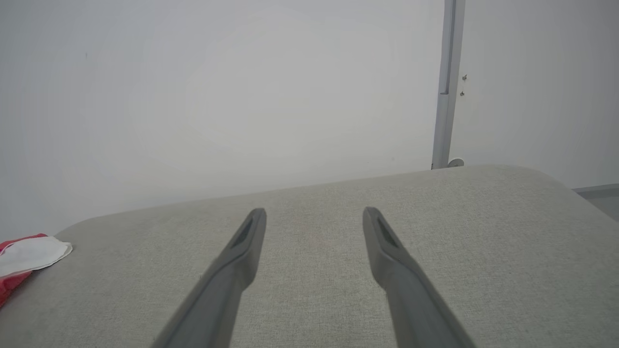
> Would you say pixel <109, 140> is behind pixel <239, 31>, depth-wise, from the camera's view? Write 1 for yes and 0 for no.
1
> Distance of pixel <302, 135> relative to pixel <109, 140>? Use cm. Tell me briefly.
Close to 51 centimetres.
> Camera-to-pixel <213, 63> range? Use cm. Tell me briefly.
Close to 53 centimetres.
> Can you tell how far pixel <302, 135> is from the camera? Use cm. Tell me briefly.
61 centimetres or so.
> Which is more close to camera, pixel <366, 286> or pixel <486, 194>? Tell me briefly.
Closer: pixel <366, 286>
